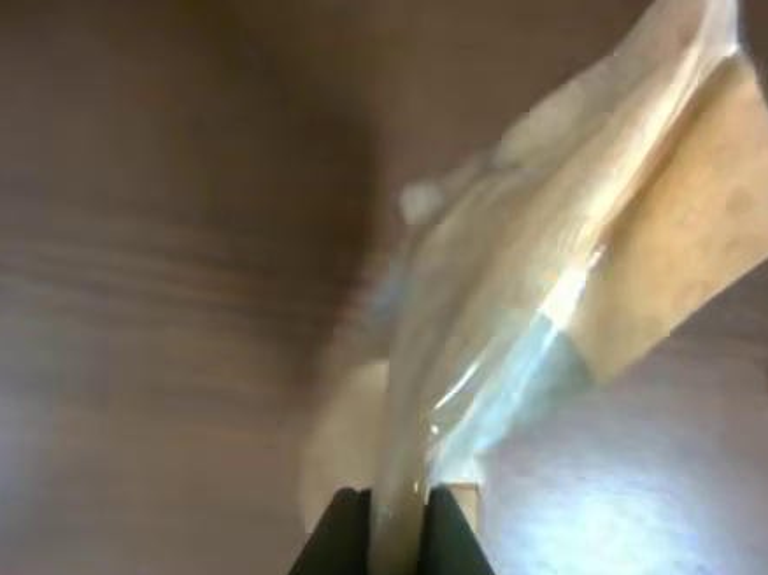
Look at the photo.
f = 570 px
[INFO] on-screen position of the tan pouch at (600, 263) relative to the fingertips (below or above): above
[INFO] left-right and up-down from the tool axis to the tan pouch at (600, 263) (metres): right 0.107, down 0.025
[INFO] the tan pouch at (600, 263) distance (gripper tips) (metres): 0.228
